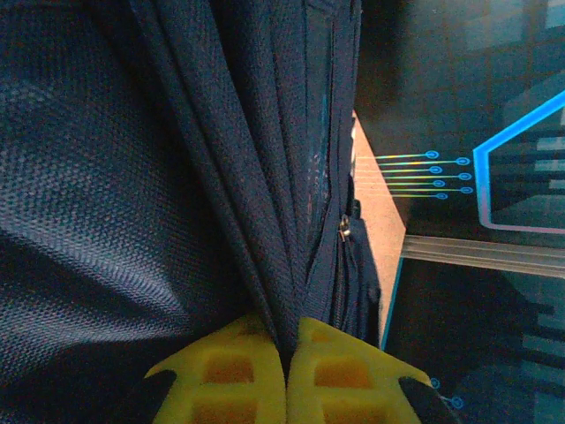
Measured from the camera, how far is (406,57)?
379 millimetres

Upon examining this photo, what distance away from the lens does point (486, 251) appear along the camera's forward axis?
2.152 feet

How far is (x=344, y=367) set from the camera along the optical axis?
70 millimetres

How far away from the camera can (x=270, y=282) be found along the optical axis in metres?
0.073

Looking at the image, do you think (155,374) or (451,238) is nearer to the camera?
(155,374)

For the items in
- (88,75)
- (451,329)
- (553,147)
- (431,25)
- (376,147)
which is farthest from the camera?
(451,329)

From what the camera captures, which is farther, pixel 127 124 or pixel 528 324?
pixel 528 324

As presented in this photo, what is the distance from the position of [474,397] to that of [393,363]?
653mm

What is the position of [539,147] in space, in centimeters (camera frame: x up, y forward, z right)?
(8.0, 42.6, 32.2)

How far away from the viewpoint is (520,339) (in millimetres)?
581

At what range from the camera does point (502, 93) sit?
37.8cm

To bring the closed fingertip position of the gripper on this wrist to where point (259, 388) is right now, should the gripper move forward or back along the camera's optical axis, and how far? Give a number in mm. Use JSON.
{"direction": "back", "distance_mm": 35}

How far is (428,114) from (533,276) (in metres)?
0.404

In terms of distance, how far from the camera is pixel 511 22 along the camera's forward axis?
31.4 centimetres

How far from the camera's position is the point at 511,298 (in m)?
0.617

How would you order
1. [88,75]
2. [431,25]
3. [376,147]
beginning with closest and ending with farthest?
1. [88,75]
2. [431,25]
3. [376,147]

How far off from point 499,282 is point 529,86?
1.349ft

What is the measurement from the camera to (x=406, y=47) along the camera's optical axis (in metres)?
0.368

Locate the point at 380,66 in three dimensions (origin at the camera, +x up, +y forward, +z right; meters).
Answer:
(0.169, 0.400, 0.114)

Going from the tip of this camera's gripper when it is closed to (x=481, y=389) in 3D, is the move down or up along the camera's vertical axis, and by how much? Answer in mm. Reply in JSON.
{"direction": "down", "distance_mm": 266}

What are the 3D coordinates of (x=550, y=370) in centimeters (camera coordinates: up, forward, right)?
(-25.4, 54.4, 42.9)

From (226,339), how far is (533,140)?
1.593ft

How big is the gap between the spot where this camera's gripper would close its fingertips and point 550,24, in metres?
0.377

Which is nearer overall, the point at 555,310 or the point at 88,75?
the point at 88,75

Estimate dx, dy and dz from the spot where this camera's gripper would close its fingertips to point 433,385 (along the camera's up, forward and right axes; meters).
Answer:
(-0.276, 0.513, 0.269)

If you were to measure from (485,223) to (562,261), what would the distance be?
144 millimetres

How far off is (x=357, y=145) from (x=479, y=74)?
16.9 cm
